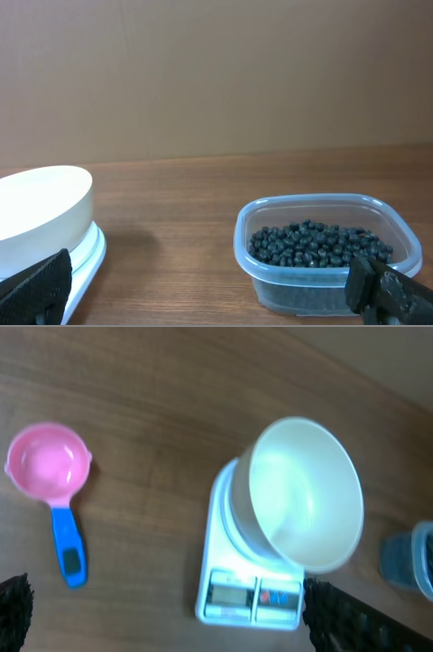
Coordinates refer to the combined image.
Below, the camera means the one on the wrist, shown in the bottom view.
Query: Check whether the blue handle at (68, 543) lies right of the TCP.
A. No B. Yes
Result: A
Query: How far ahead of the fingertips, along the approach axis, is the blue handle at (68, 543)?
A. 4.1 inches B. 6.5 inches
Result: B
